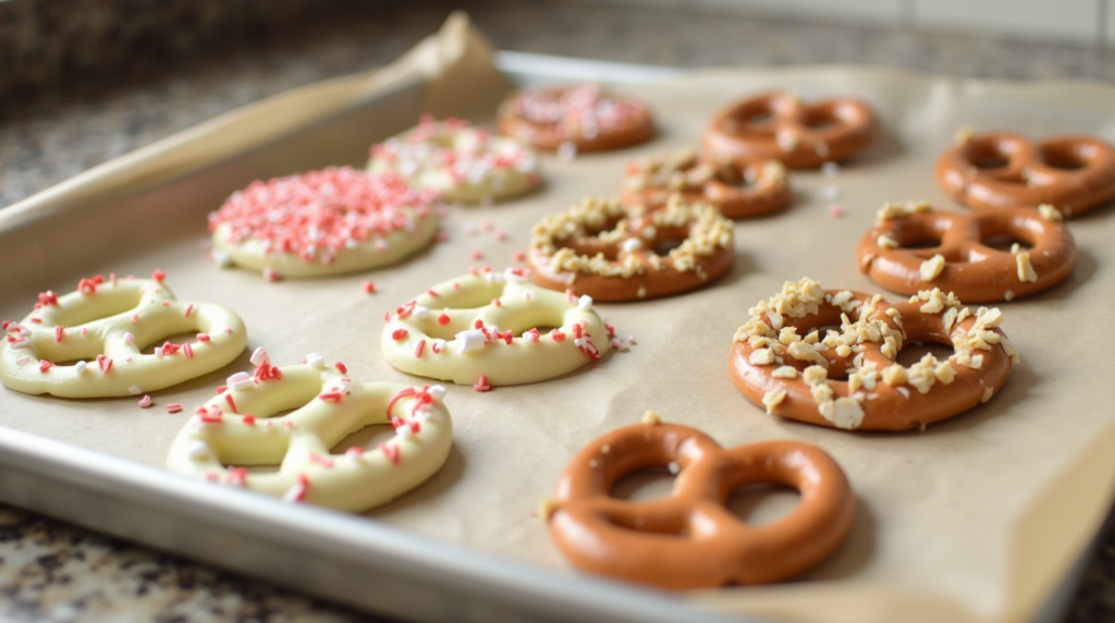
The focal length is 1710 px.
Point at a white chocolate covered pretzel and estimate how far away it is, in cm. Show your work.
Position in the image: (314, 436)
Endpoints: (178, 436), (452, 438)
Apparent size = sqrt((452 - 178)^2 + (438 - 436)^2) = 274 px
True size ≈ 6.7 cm
Distance from the camera = focal length * true size / apparent size = 1710 * 6.7 / 274 = 41.8 cm
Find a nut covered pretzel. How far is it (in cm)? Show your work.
Position in the image: (697, 510)
Endpoints: (550, 510), (853, 512)
Apparent size = sqrt((853 - 550)^2 + (512 - 510)^2) = 303 px
True size ≈ 6.7 cm
Distance from the camera = focal length * true size / apparent size = 1710 * 6.7 / 303 = 37.8 cm
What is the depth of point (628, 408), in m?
0.441
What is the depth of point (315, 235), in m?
0.535
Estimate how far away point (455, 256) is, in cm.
54.6
